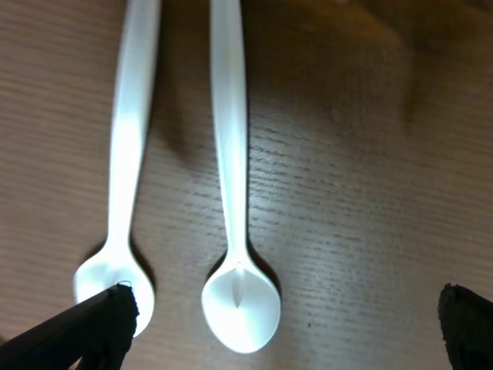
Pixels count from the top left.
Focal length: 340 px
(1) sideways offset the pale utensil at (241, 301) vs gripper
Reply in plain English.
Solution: To line the gripper up with the pale utensil at (241, 301), it needs to move 19 millimeters to the left.
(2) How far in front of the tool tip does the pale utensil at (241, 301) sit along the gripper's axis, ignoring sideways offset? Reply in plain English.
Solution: In the gripper's forward direction, the gap from the tips to the pale utensil at (241, 301) measures 46 millimeters.
